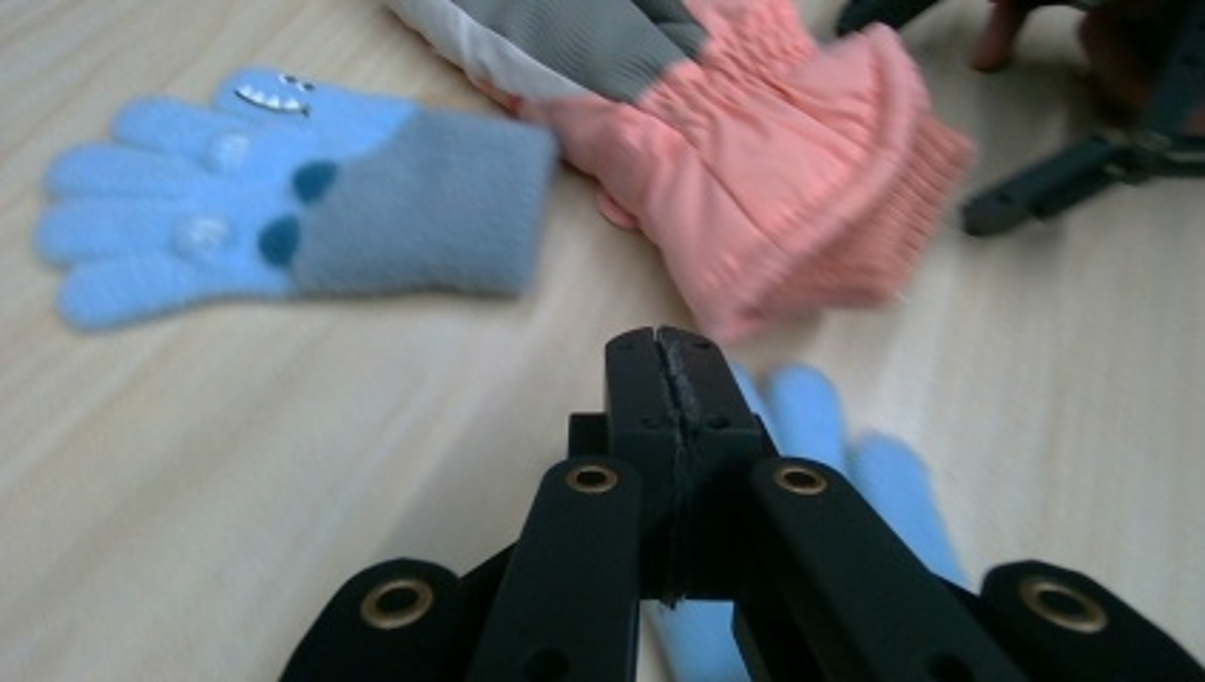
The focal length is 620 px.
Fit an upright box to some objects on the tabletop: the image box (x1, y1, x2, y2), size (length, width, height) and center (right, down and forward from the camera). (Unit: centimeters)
- blue knit glove: [37, 68, 557, 330]; [13.3, 8.2, 1.8]; [-8.2, -4.7, 17.2] cm

